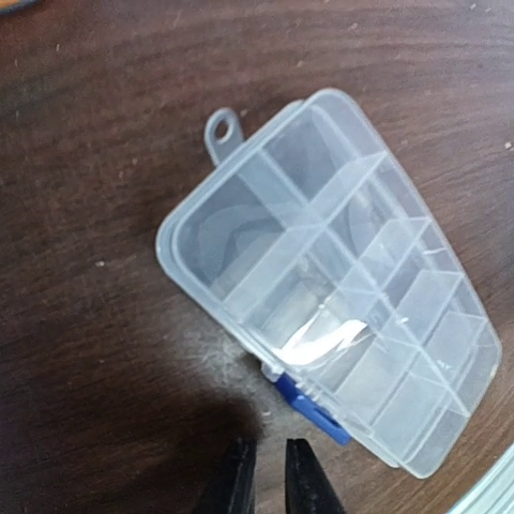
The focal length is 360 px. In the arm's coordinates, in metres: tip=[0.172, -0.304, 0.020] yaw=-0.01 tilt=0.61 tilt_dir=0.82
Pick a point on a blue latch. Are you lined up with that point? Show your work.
Blue latch: at (301, 402)
Where the gripper would land if lowered vertically: (255, 439)
Offset right in the image ≈ 0.010 m
Offset up in the image ≈ 0.015 m
Image right, in the arm's axes = (cos(yaw), sin(yaw)) = (cos(-0.01), sin(-0.01)) = (1.000, -0.010)
Image up, in the arm's axes = (-sin(yaw), cos(yaw)) = (0.010, 1.000)
Move = offset right × image right + offset up × image up = 0.010 × (1.000, -0.010) + 0.015 × (0.010, 1.000) = (0.010, 0.015) m
New position = tip + move = (0.172, -0.304) + (0.010, 0.015) = (0.182, -0.289) m
Distance to move = √(0.010² + 0.015²) = 0.018 m
Lined up (within 0.02 m)? 0.018 < 0.02, so yes
